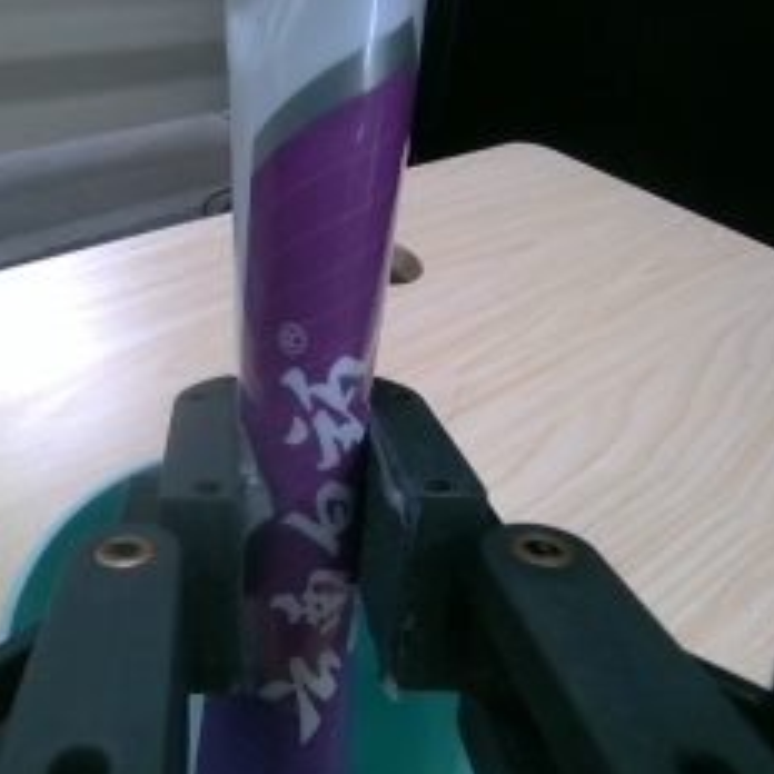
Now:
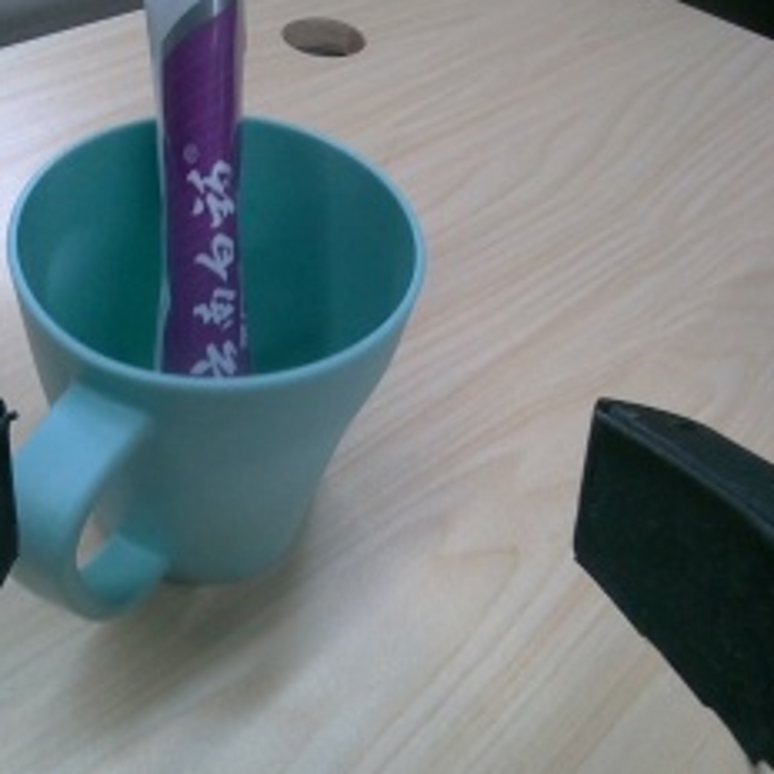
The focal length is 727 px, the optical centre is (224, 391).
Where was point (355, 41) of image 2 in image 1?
[411, 267]
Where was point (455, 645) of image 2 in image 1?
out of view
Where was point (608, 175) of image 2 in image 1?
[702, 443]
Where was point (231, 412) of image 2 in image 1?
out of view
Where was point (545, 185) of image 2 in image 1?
[632, 453]
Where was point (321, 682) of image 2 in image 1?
out of view
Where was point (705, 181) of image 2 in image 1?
out of view
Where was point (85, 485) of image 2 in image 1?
out of view
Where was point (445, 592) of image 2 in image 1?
out of view
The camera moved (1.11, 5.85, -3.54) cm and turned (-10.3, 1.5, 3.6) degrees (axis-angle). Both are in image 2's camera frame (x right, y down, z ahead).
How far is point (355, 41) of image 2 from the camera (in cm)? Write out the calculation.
Same point in image 1: (411, 267)
Lens distortion: small
Without the rotation = (411, 267) rotated by (10.3, -1.5, -3.6) degrees = (387, 116)
Shift in y = 116 − 41 = 75 px
Pixels from centre = 116 − 391 = -275 px
Depth = (focal length × move down − pixels from centre × move ahead) / shift = (727 × 5.85 − (-275) × (-3.54)) / 75 = (4252.95 − 973.5) / 75 = 3279.45 / 75 = 43.7 cm
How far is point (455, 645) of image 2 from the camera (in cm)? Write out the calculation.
Same point in image 1: out of view, so can't triangulate
Depth ≈ 20.2 cm
